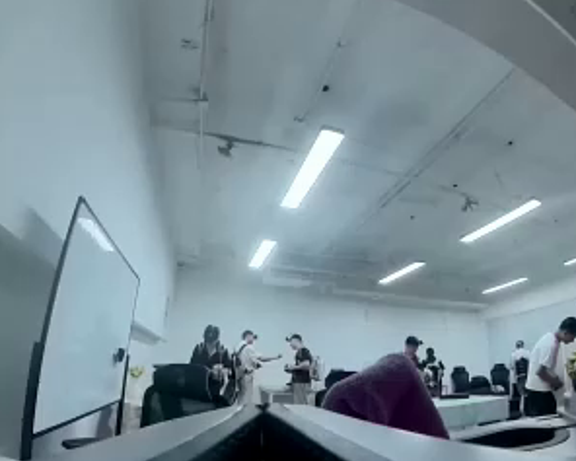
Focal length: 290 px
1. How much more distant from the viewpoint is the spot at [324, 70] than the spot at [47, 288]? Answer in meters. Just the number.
1.04
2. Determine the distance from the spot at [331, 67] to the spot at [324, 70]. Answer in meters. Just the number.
0.07
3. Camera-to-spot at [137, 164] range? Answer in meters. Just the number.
2.17
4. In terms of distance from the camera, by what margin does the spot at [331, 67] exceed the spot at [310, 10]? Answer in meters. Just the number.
0.41
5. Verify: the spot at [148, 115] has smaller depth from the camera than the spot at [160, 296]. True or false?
True.
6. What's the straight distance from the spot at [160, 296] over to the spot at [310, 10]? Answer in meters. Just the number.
3.64
